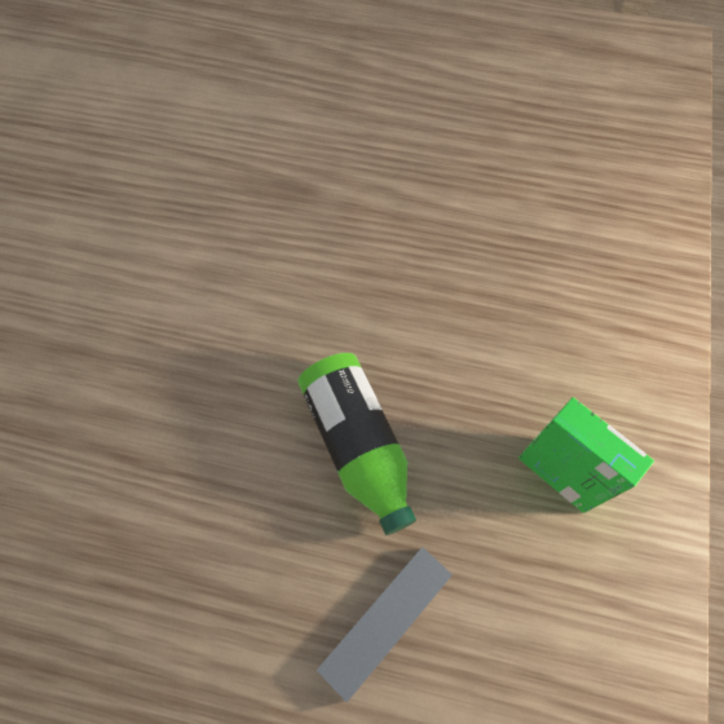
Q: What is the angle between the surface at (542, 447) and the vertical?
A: ~0°
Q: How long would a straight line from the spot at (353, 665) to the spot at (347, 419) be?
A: ~20 centimeters
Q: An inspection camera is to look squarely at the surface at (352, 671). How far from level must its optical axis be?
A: ~90°
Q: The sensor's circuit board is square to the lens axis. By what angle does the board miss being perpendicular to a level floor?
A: ~67°
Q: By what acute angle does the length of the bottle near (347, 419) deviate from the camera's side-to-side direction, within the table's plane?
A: ~66°
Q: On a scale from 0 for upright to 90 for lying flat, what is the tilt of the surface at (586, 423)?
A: ~90°
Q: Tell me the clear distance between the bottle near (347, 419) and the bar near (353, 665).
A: ~2 centimeters
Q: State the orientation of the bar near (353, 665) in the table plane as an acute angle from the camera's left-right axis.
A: ~47°
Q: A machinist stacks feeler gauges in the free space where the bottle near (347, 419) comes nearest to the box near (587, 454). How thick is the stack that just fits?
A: ~11 centimeters
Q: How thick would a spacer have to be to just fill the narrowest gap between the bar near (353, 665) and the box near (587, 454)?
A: ~12 centimeters
